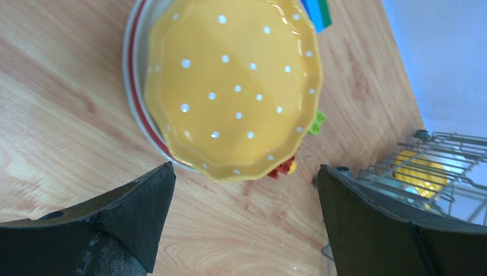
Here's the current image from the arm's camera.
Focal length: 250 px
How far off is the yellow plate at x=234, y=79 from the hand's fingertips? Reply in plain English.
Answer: Distance from the fingertips to the yellow plate at x=234, y=79: 0.119 m.
